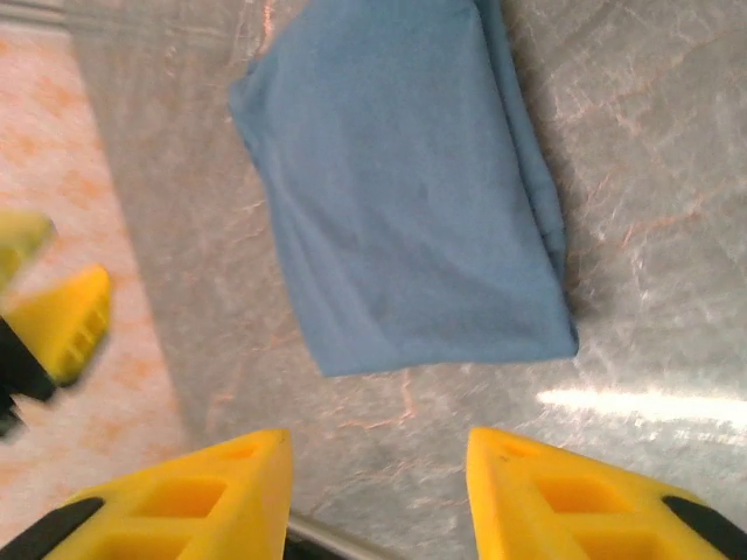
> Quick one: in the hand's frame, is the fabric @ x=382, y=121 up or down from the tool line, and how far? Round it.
up: 4 centimeters
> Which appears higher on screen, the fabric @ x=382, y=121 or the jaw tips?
the fabric @ x=382, y=121
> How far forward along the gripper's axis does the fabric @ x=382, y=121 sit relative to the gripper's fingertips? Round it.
~19 centimeters
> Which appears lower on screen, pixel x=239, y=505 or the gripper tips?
pixel x=239, y=505
